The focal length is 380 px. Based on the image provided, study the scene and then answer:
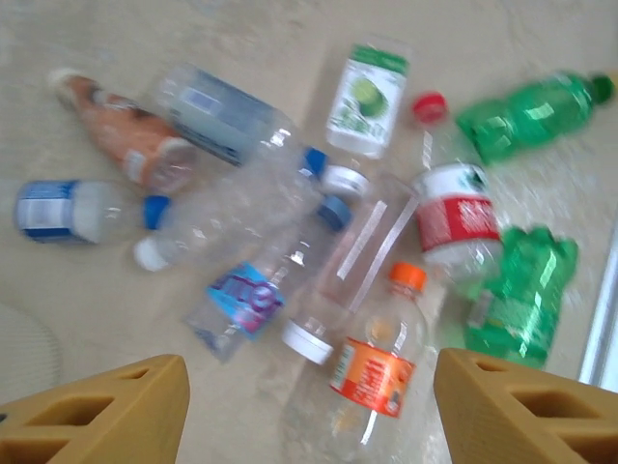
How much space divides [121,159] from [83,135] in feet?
0.324

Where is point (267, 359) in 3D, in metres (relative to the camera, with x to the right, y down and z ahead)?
(-0.033, 0.113, 0.330)

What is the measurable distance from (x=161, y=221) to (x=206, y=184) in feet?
0.206

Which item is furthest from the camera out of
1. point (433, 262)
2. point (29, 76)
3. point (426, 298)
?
point (29, 76)

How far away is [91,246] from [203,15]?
0.883 ft

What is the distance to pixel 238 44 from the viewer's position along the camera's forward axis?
1.307 feet

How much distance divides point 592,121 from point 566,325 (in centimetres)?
21.0

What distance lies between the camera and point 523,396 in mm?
70

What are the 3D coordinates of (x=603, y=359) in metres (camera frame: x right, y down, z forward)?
(0.263, 0.114, 0.329)

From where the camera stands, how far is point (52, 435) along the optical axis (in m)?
0.059

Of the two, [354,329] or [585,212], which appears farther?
[585,212]

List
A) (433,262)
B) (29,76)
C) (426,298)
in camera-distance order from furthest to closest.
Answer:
(29,76) → (426,298) → (433,262)

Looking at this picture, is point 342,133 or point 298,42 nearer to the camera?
point 342,133

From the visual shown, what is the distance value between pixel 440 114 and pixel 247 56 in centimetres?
20.7

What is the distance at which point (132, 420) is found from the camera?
68mm

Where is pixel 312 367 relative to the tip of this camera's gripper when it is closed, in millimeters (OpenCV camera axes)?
(6, 86, 235)

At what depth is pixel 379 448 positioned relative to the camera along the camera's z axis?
0.315 metres

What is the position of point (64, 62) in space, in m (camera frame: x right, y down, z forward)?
(-0.254, -0.176, 0.393)

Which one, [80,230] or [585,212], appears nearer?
[80,230]

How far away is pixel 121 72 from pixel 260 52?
5.79 inches

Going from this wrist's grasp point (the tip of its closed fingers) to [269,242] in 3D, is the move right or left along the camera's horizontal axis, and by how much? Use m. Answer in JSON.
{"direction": "left", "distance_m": 0.030}

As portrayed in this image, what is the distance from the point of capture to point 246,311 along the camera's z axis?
0.267 metres

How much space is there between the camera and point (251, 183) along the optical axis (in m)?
0.308

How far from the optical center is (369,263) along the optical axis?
29.8 cm

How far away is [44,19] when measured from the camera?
1.325ft

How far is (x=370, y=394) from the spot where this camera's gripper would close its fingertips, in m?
0.201

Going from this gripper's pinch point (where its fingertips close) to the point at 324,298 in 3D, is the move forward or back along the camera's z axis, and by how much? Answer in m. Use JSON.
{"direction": "forward", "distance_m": 0.204}
